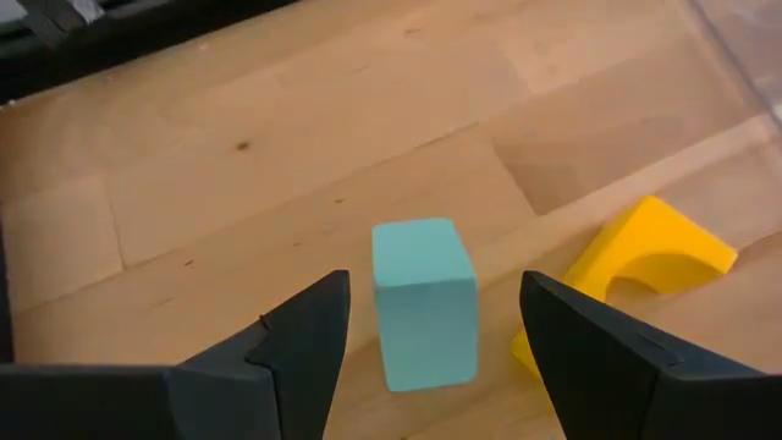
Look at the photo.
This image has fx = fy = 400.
Q1. Estimate the camera's range to the yellow arch-shaped block. Answer in inches. A rough figure will do.
A1. Roughly 5 in.

Q2. Give me the in-plane correction for aiming the gripper at the yellow arch-shaped block. Answer in inches. A rough figure will do.
A2. Right: 3 in; up: 0 in.

